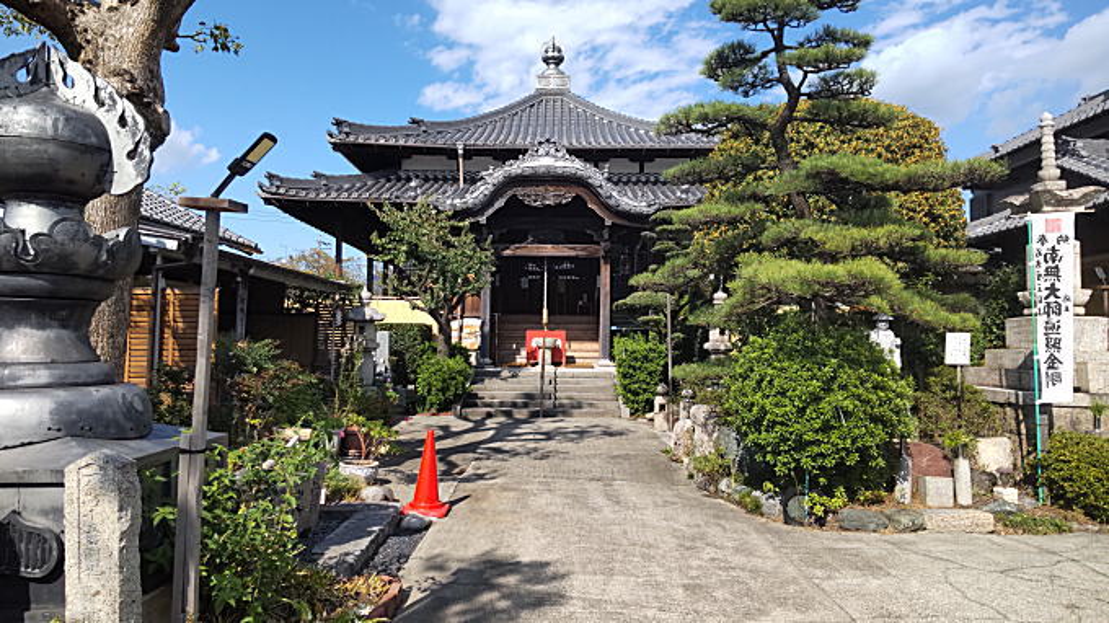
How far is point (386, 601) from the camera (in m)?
4.141
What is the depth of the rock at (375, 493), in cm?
681.2
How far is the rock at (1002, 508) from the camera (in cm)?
670.7
